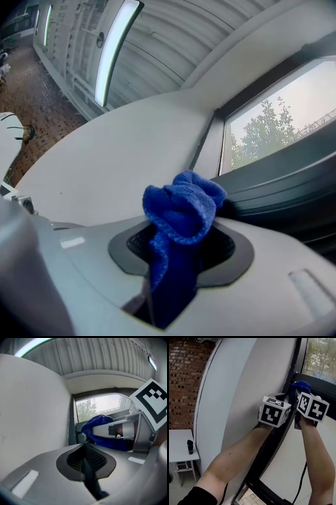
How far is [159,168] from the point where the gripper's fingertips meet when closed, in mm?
152

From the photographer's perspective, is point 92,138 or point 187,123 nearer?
point 92,138

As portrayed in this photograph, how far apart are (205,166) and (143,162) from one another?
177 millimetres

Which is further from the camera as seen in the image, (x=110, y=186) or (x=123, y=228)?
(x=110, y=186)

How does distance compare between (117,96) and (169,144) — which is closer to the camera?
(169,144)

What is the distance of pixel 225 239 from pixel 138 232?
6.6cm

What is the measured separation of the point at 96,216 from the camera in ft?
0.48

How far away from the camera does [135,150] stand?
0.23 metres

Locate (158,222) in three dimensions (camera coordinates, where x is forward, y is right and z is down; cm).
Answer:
(7.9, -0.9, 4.6)

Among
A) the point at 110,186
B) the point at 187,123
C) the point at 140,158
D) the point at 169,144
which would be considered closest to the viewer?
the point at 110,186

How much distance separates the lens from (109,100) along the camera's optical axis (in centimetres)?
148.4

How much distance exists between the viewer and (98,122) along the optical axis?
20.5 centimetres

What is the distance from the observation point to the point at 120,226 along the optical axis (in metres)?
0.07

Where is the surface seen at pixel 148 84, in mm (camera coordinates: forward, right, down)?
(1042, -276, -1041)

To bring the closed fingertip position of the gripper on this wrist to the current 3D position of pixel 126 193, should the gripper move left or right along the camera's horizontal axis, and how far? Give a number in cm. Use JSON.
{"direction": "left", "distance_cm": 8.9}

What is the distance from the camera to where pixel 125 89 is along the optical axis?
1.22m

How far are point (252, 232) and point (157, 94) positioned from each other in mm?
1442

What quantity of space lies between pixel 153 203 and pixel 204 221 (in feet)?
0.15

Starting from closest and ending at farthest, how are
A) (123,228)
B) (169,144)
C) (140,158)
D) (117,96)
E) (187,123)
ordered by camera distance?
(123,228) → (140,158) → (169,144) → (187,123) → (117,96)

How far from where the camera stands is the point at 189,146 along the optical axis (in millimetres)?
343

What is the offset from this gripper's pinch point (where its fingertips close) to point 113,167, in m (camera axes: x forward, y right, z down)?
(0.086, -0.120, -0.053)

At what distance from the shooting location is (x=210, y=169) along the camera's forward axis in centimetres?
28.7

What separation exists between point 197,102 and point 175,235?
2.497ft

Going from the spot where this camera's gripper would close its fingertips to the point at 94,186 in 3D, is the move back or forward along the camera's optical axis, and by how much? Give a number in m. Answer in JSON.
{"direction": "forward", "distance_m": 0.055}

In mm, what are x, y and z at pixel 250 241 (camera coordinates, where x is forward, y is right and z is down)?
(43, 53, 50)

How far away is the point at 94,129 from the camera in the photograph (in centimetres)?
19.5

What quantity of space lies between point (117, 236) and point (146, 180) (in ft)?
0.53
